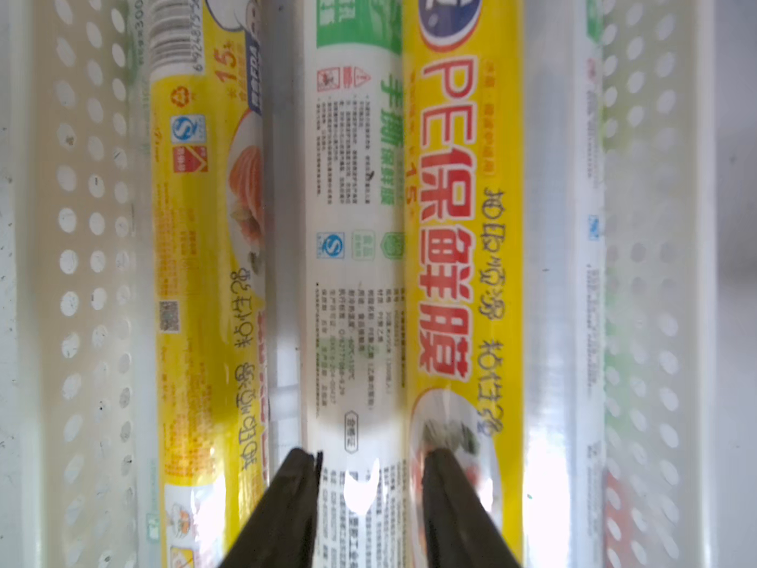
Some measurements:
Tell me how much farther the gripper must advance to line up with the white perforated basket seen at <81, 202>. roughly 2.9 inches
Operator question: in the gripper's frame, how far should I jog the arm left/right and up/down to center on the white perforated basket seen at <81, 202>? 4.4 inches left, then 1.7 inches up
